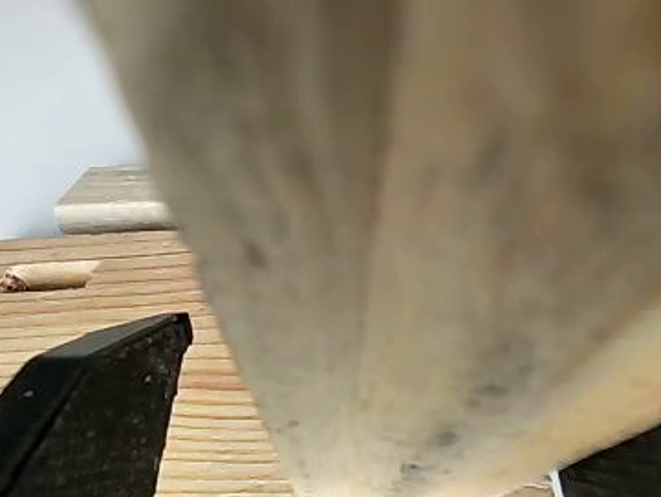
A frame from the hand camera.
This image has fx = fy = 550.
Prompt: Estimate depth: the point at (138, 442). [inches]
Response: 3.1in

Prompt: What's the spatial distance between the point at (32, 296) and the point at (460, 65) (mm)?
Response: 205mm

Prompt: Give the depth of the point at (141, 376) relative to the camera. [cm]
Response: 8.2cm

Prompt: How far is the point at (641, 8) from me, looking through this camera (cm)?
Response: 4.5cm

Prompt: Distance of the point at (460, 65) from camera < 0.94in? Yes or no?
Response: no

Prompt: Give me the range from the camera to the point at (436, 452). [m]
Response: 0.079m

